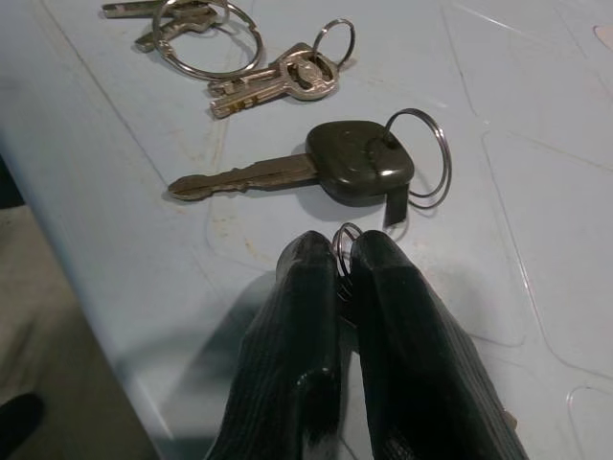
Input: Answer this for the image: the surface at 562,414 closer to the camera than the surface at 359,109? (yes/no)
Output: Yes
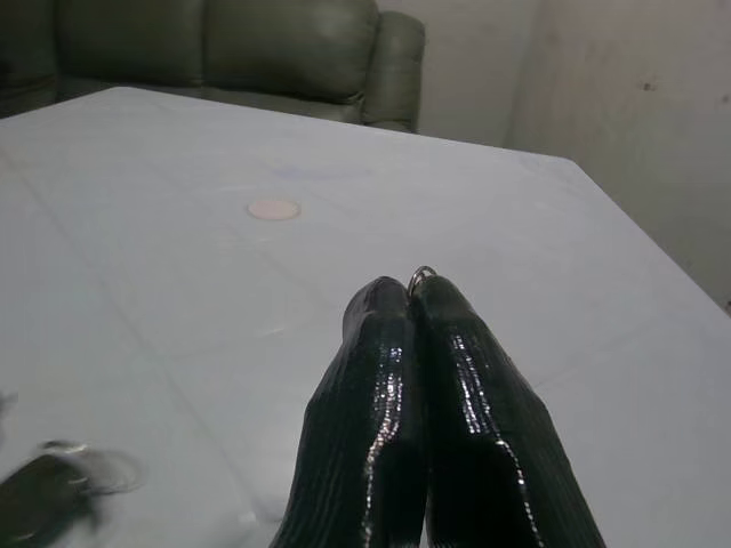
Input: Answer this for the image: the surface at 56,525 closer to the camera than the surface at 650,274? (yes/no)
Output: Yes
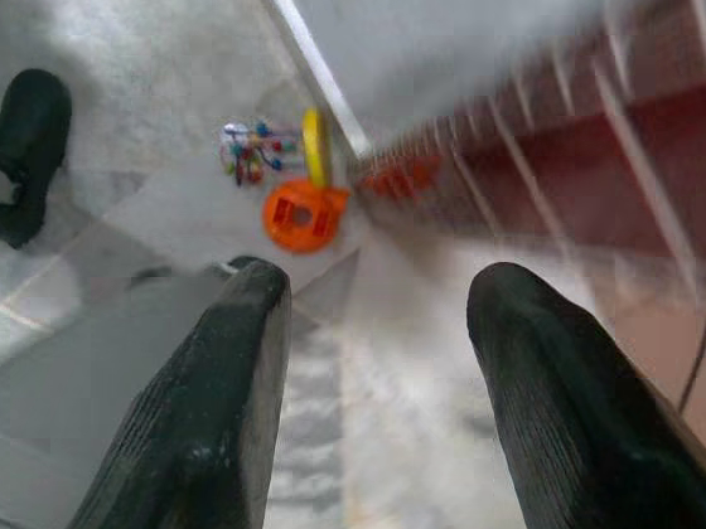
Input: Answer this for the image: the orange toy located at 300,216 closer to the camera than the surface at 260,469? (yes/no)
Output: No
